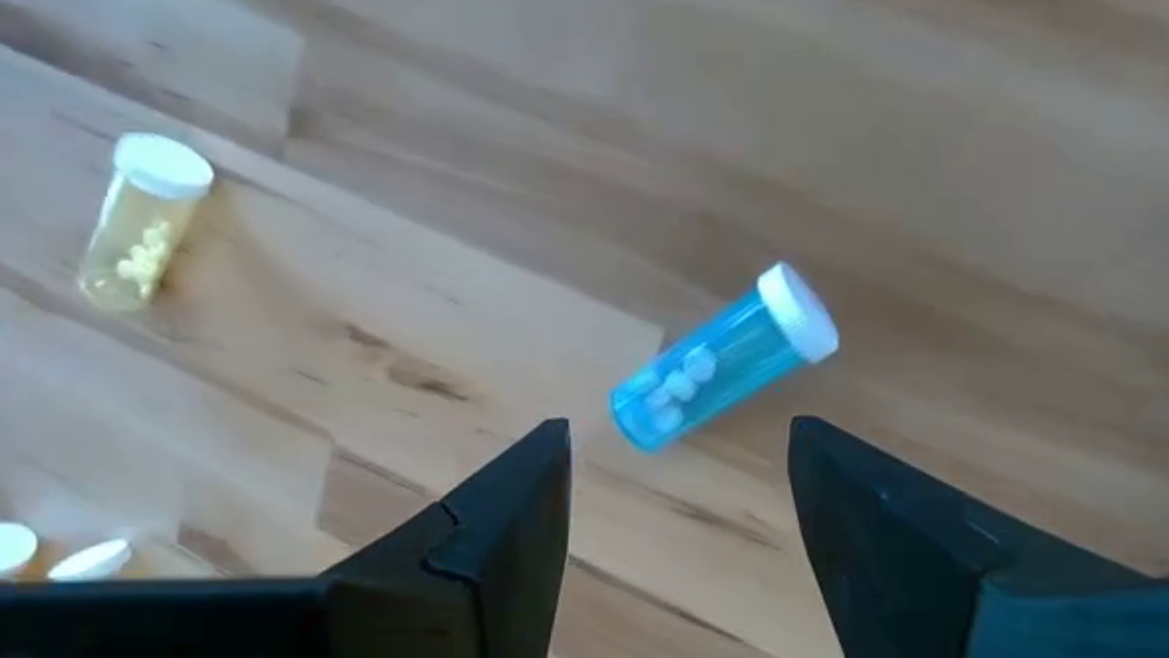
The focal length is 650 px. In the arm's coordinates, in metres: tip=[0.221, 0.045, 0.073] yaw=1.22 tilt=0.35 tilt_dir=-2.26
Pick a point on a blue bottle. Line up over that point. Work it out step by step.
Blue bottle: pixel (720, 360)
Where the gripper would land: (750, 344)
Offset right in the picture: about -0.008 m
Offset up in the picture: about -0.005 m
Picture right, in the arm's axes = (cos(yaw), sin(yaw)) = (cos(1.22), sin(1.22)) = (0.344, 0.939)
Picture up, in the arm's axes = (-sin(yaw), cos(yaw)) = (-0.939, 0.344)
Move = offset right * picture right + offset up * picture up = -0.008 * (0.344, 0.939) + (-0.005) * (-0.939, 0.344) = (0.002, -0.009) m
Target = tip + move = (0.221, 0.045) + (0.002, -0.009) = (0.223, 0.036) m
Distance to move = sqrt(0.002^2 + (-0.009)^2) = 0.009 m
Already lined up (within 0.02 m)? 0.009 < 0.02, so yes
